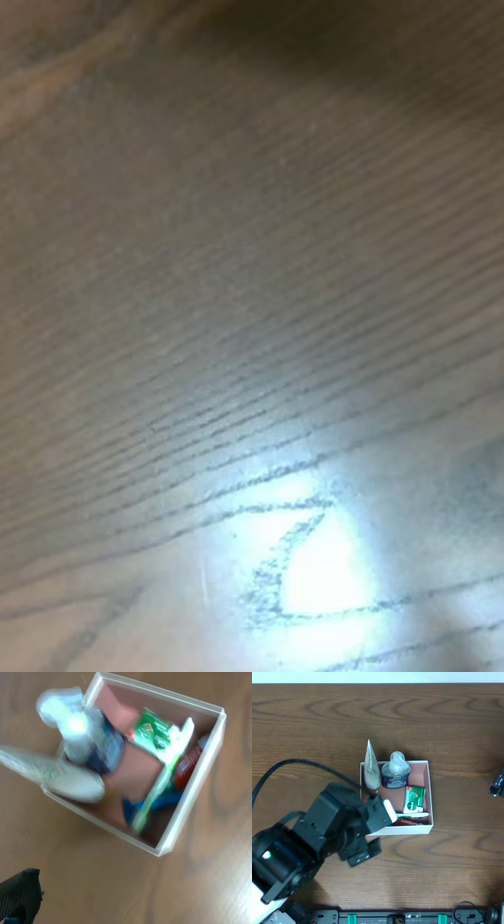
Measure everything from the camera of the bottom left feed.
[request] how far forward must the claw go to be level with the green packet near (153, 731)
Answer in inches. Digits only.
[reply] 11.7
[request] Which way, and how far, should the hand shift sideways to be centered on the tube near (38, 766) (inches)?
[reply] left 4.1
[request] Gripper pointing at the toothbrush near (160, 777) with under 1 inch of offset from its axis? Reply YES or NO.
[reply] NO
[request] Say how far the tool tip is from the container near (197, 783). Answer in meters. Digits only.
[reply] 0.220
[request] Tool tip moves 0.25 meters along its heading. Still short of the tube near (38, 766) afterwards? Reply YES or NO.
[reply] NO
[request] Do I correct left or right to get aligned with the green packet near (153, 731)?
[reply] right
